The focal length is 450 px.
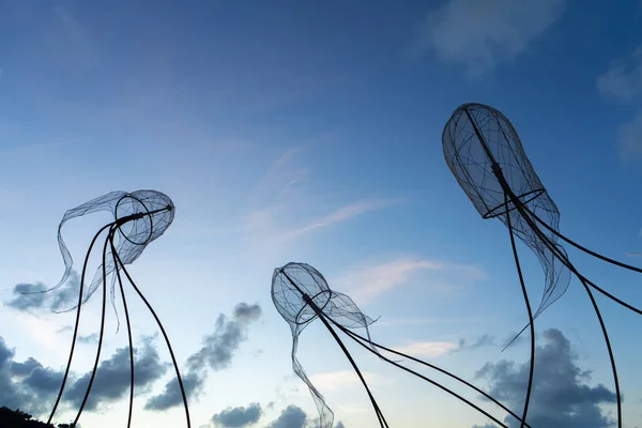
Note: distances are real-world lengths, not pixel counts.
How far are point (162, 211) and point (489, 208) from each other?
9064 mm

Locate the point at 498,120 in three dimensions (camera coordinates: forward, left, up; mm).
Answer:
(9773, -3867, 2044)

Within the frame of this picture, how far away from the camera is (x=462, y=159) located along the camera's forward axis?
9.70 meters

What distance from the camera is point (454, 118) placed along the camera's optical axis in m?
9.91

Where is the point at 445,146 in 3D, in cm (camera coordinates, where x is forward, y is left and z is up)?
(996, -277, 151)

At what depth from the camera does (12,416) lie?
1753 cm

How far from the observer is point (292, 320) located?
1300cm

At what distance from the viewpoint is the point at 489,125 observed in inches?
382

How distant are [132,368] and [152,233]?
384cm

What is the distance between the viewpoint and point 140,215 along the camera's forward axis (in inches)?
508

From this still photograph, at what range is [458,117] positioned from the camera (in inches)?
389

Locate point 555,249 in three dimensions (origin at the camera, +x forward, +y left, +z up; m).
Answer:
(8.89, -4.66, -0.71)

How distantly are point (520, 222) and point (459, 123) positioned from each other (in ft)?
8.14

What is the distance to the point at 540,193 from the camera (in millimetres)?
9352

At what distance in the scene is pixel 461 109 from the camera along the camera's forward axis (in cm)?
988

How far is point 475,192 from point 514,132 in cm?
158

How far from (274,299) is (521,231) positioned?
707 centimetres
